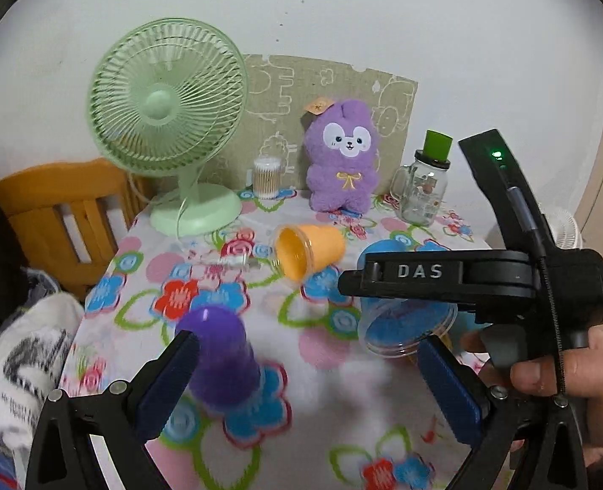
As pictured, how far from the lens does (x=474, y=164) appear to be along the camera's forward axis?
116 mm

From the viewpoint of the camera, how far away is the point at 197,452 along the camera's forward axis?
152mm

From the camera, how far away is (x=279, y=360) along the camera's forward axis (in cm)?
23.9

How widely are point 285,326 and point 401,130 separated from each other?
0.485 metres

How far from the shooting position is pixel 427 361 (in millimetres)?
95

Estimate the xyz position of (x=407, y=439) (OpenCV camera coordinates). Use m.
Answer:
(0.096, 0.175, 0.172)

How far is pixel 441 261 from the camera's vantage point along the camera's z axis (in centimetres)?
10.3

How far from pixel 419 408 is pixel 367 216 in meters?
0.366

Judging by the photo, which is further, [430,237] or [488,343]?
[430,237]

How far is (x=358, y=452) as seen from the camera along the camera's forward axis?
165 mm

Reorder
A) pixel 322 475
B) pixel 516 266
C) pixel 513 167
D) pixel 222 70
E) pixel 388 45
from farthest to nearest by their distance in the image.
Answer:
pixel 388 45 > pixel 222 70 > pixel 322 475 > pixel 513 167 > pixel 516 266

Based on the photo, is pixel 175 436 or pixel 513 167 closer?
pixel 513 167

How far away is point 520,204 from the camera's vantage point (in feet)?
0.294

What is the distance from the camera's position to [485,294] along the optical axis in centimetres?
8.3

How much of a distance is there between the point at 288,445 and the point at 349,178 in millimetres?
414

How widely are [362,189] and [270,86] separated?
26.7 centimetres

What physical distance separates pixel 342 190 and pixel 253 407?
37.5 centimetres

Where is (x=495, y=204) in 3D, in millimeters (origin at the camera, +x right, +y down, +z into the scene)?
(96, -22, 102)

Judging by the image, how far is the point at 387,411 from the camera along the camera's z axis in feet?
0.648

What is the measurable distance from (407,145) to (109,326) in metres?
0.650

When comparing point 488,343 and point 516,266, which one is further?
point 488,343

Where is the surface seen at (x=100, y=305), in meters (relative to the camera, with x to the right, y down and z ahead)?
(-0.262, 0.075, 0.256)

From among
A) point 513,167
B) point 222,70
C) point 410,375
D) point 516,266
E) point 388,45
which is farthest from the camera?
point 388,45
